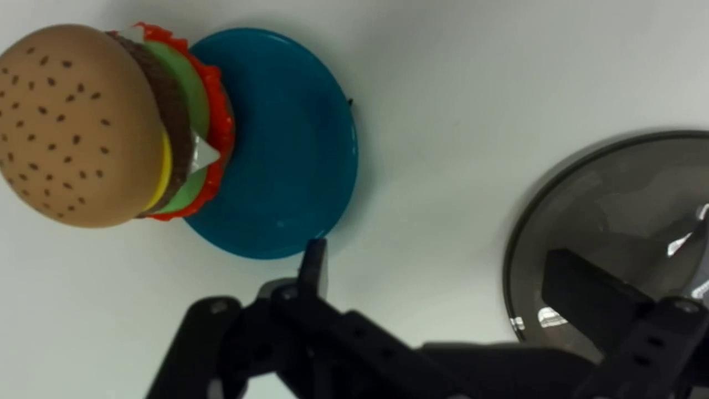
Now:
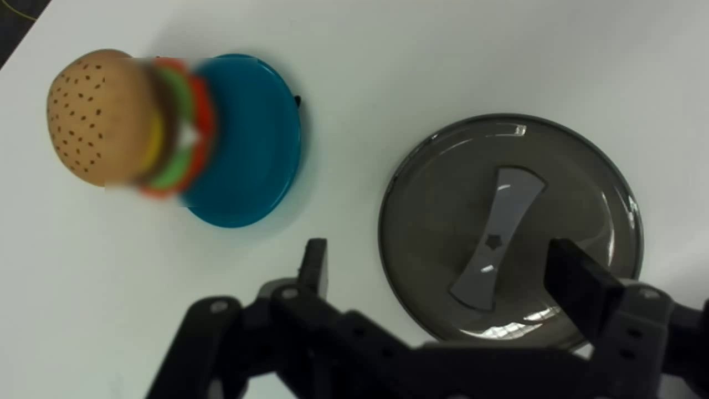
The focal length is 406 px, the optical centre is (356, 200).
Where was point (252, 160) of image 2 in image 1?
[280, 175]
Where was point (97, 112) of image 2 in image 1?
[74, 139]
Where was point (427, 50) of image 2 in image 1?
[535, 55]
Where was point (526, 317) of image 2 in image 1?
hidden
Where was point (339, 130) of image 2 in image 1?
[400, 147]
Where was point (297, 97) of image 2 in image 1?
[349, 100]
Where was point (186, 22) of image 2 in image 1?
out of view
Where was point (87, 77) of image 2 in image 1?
[50, 81]
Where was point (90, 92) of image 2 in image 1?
[58, 107]
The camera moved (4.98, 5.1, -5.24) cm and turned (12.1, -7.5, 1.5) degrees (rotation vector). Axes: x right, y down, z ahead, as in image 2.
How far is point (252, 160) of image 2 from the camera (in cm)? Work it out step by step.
In image 1: (280, 175)
Lens distortion: small
Corrected for the turn = (280, 175) rotated by (-12.1, 7.5, -1.5) degrees = (334, 262)
Parallax in y = 262 - 160 = 102 px
Pixels from centre = 262 - 200 = 62 px
Depth = (focal length * move down - pixels from centre * move ahead) / parallax = (406 * 5.1 - 62 * (-5.24)) / 102 = (2070.6 - (-324.88)) / 102 = 2395.48 / 102 = 23.5 cm
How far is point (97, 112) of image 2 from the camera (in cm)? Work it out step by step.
In image 1: (74, 139)
Lens distortion: small
Corrected for the turn = (74, 139) rotated by (-12.1, 7.5, -1.5) degrees = (148, 233)
Parallax in y = 233 - 112 = 121 px
Pixels from centre = 233 - 200 = 33 px
Depth = (focal length * move down - pixels from centre * move ahead) / parallax = (406 * 5.1 - 33 * (-5.24)) / 121 = (2070.6 - (-172.92)) / 121 = 2243.52 / 121 = 18.5 cm
